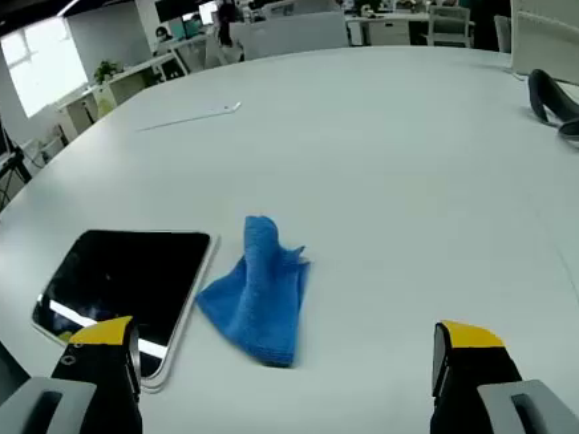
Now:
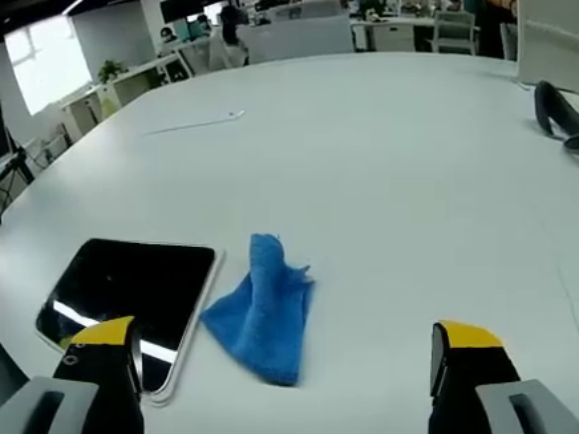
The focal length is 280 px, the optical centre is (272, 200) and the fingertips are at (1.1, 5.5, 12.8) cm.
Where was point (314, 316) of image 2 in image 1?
[309, 297]
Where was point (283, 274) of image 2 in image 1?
[277, 255]
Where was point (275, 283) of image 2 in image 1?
[269, 264]
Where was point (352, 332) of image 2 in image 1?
[349, 313]
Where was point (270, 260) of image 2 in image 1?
[264, 241]
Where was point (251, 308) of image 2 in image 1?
[246, 289]
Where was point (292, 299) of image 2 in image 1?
[287, 280]
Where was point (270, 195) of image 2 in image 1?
[264, 183]
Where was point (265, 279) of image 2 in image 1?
[259, 258]
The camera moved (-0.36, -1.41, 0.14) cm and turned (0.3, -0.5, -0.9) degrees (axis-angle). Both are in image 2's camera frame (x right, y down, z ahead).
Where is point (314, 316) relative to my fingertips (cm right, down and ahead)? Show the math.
Match in image 1: (309, 297)
Lens distortion: too large to triangulate
Depth by eye ~ 20.4 cm
Right of the camera ~ 3.2 cm
Down from the camera ~ 9.1 cm
Offset = (right, down, depth) - fingertips = (3.2, 9.1, 20.4) - (1.1, 5.5, 12.8) = (2.1, 3.6, 7.6) cm
Between the fingers? no
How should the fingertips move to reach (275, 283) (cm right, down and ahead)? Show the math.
Match in image 1: (269, 264)
Lens distortion: too large to triangulate
Depth by eye ~ 21.4 cm
Right of the camera ~ 0.2 cm
Down from the camera ~ 6.5 cm
Offset = (right, down, depth) - fingertips = (0.2, 6.5, 21.4) - (1.1, 5.5, 12.8) = (-0.9, 1.0, 8.6) cm
Between the fingers? no
